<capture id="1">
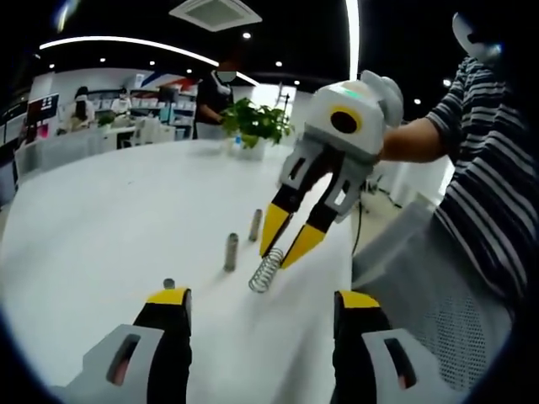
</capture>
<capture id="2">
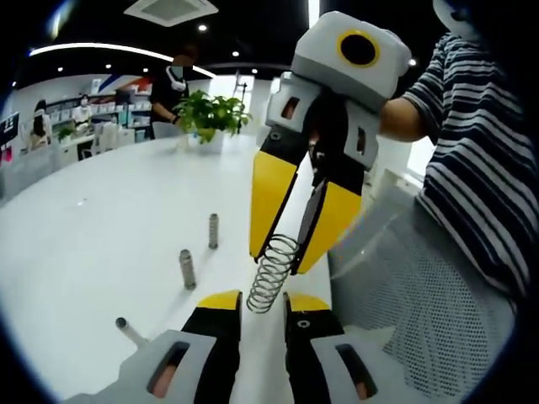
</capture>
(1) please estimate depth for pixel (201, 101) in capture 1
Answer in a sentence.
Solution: The range from the camera to pixel (201, 101) in capture 1 is 1191 mm.
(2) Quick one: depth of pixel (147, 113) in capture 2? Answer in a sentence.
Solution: From the look of it, pixel (147, 113) in capture 2 is 3377 mm from the camera.
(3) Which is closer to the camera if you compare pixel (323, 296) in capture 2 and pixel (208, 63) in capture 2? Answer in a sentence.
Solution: Pixel (323, 296) in capture 2 and pixel (208, 63) in capture 2 differ in depth, and the closer of them is pixel (323, 296) in capture 2.
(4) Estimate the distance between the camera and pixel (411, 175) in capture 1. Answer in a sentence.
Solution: Along the camera's viewing axis, pixel (411, 175) in capture 1 is 3214 mm out.
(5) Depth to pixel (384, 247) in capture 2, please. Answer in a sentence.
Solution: The photo places pixel (384, 247) in capture 2 at a depth of 215 mm.
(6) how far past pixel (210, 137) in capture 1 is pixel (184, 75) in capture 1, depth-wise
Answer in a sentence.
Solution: Compared with pixel (210, 137) in capture 1, pixel (184, 75) in capture 1 is farther from the lens by 2391 mm.
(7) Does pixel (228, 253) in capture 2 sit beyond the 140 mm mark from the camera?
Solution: Yes
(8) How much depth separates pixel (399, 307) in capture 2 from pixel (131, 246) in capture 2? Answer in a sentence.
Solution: From the camera, pixel (131, 246) in capture 2 is more distant than pixel (399, 307) in capture 2 by 73 mm.
